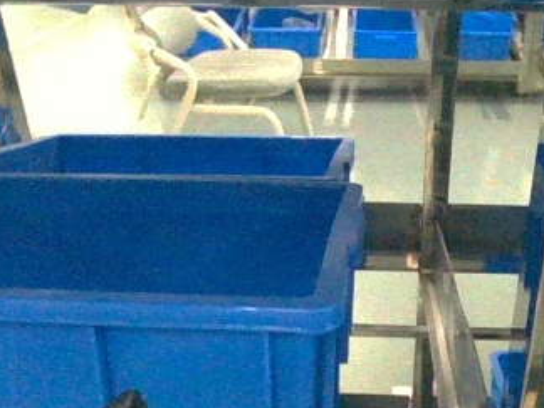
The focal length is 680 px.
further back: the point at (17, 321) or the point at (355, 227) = The point at (355, 227)
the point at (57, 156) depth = 1.094 meters
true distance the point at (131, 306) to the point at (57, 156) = 0.766 meters
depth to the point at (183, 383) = 0.400 meters
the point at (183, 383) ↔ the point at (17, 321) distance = 0.100 meters
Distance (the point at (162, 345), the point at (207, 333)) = 0.029 meters
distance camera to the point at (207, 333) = 0.384 meters
